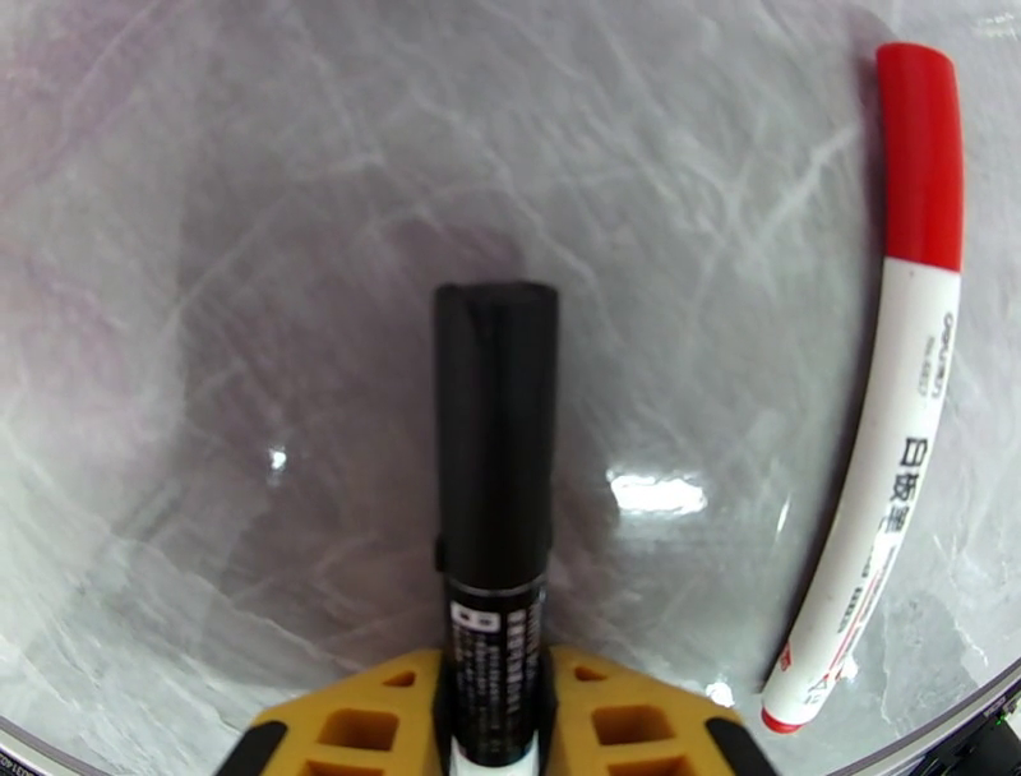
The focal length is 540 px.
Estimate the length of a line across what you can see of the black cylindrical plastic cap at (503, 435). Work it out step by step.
Real span ≈ 1.4 cm
Opposite edges: (438, 435), (553, 435)
Span in pixels = 553 − 438 = 115 px
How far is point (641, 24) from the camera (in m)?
0.06
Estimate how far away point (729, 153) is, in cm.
6.5
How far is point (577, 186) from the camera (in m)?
0.07
